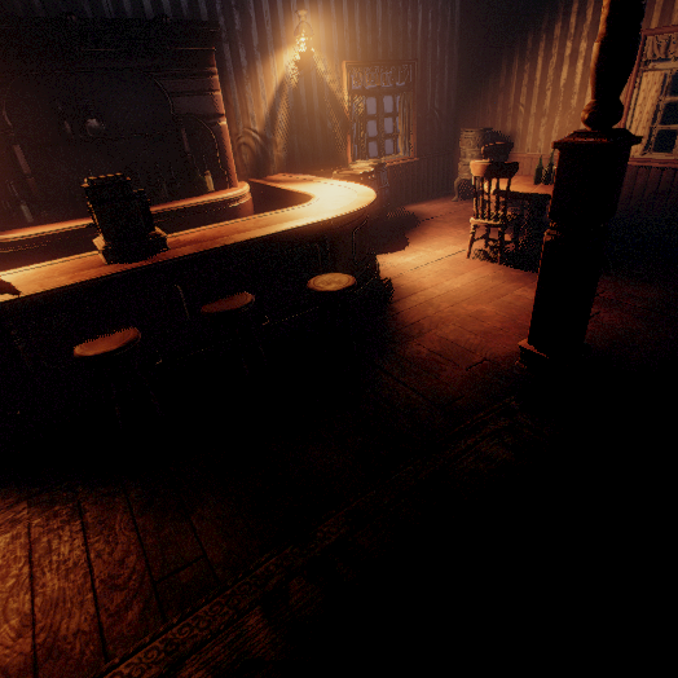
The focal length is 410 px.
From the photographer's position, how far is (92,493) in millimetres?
2541

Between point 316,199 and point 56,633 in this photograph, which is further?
point 316,199

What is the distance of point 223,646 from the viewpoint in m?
1.75

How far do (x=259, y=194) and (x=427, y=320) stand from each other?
3.54 metres

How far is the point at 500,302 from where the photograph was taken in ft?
14.1

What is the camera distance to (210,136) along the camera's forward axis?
18.6 feet

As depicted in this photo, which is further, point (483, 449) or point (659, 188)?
point (659, 188)

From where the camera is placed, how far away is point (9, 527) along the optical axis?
7.81ft

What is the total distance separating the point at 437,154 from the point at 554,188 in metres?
6.28

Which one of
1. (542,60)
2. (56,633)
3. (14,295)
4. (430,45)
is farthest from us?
(430,45)

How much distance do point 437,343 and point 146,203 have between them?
106 inches

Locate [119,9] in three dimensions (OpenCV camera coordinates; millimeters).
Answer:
(-2506, -3796, 4650)

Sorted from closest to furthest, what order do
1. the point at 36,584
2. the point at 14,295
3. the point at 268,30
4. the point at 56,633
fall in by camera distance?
the point at 56,633, the point at 36,584, the point at 14,295, the point at 268,30

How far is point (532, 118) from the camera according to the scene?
6.93 meters

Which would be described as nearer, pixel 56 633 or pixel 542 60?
pixel 56 633

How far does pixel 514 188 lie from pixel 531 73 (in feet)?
9.92

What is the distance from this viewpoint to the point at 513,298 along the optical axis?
434 centimetres

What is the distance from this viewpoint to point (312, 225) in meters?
3.80

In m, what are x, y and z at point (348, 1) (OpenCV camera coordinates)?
(0.16, -5.10, 6.08)

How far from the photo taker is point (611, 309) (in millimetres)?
3970

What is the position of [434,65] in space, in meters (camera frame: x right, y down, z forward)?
(1.75, -5.01, 7.39)

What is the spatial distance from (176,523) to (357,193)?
3.82 m

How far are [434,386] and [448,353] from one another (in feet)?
1.57
